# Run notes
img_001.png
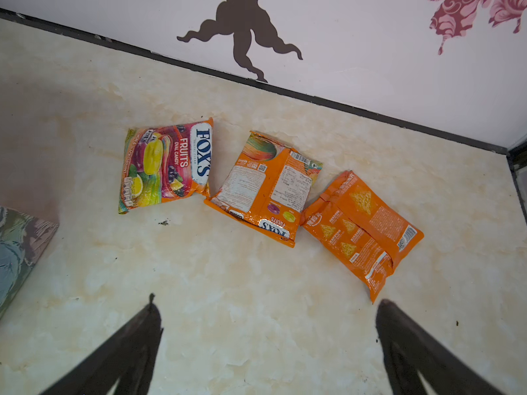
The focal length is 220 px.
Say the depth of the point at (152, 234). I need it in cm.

31.2

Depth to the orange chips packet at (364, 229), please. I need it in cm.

31.4

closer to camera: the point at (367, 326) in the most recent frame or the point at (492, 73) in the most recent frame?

point at (367, 326) in the most recent frame

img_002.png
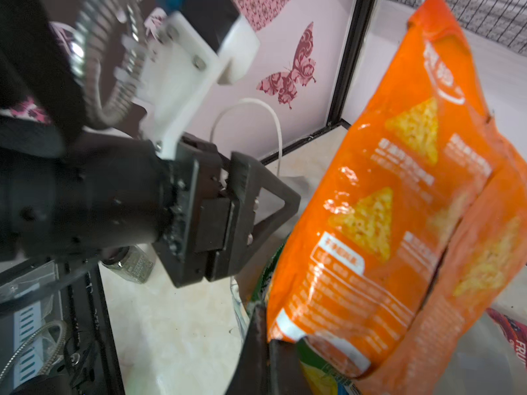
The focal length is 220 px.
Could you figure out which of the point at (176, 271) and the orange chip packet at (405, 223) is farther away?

point at (176, 271)

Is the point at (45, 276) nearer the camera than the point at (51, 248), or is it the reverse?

point at (51, 248)

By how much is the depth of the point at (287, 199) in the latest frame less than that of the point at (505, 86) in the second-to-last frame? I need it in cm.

20.8

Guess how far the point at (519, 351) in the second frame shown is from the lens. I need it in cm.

32.7

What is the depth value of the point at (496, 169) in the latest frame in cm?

8.5

